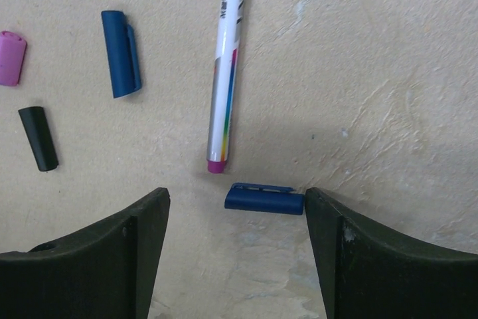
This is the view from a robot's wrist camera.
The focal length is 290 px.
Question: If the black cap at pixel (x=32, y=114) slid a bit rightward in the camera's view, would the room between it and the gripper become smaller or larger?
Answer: Smaller.

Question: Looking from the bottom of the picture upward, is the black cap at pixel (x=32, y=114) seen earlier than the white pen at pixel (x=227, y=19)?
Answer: Yes.

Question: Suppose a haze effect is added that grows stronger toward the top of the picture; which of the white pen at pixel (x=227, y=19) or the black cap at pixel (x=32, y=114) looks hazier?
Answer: The white pen.

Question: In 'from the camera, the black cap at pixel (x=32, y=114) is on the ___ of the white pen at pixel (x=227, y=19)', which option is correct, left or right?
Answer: Left.

